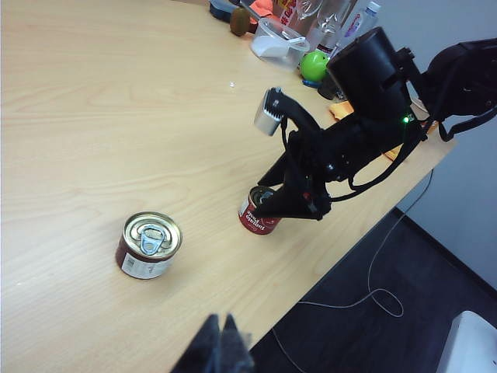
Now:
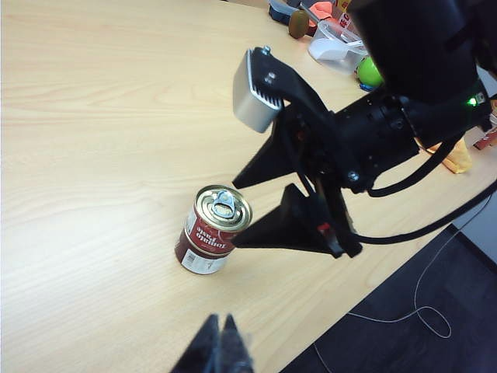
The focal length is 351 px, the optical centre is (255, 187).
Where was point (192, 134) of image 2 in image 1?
[131, 137]
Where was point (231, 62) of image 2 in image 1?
[171, 61]
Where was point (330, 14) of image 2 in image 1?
[271, 11]
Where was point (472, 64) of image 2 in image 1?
moved
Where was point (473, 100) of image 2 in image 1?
moved
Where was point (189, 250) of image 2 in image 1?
[127, 254]
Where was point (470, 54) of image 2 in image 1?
moved
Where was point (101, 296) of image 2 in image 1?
[35, 313]
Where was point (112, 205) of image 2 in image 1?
[43, 216]
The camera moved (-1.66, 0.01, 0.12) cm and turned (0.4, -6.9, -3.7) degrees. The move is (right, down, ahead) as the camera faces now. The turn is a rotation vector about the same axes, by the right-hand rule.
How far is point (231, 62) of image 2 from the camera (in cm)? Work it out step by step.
In image 1: (171, 61)
Lens distortion: small
Without the rotation = (171, 61) rotated by (-0.4, 6.9, 3.7) degrees = (223, 63)
Shift in x = 223 - 231 = -8 px, too small to triangulate
Depth ≈ 73.7 cm
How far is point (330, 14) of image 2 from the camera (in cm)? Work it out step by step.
In image 1: (271, 11)
Lens distortion: small
Without the rotation = (271, 11) rotated by (-0.4, 6.9, 3.7) degrees = (325, 14)
Shift in x = 325 - 330 = -5 px, too small to triangulate
Depth ≈ 117.8 cm
